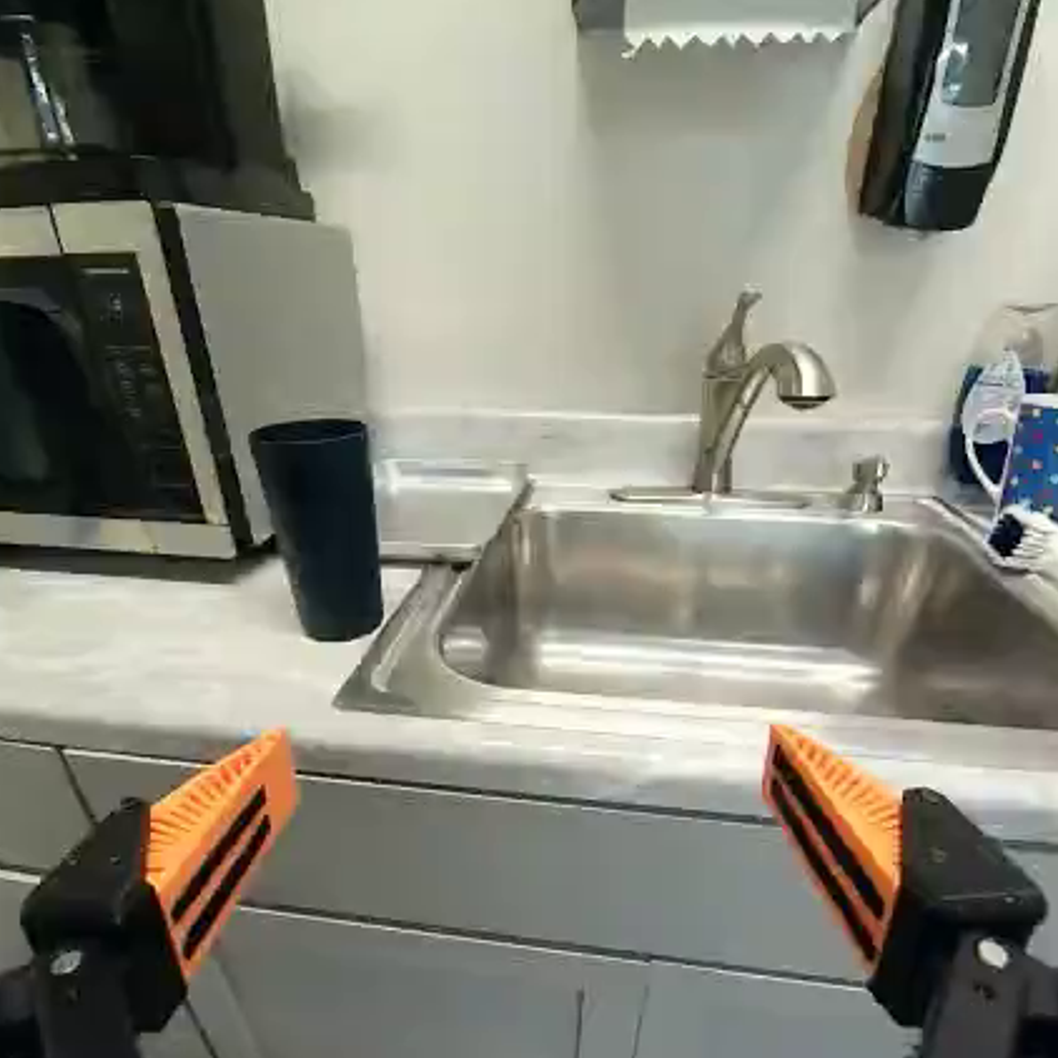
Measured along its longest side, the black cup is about 179 mm.
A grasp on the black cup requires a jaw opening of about 74 mm.
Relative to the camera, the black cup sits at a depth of 428 mm.
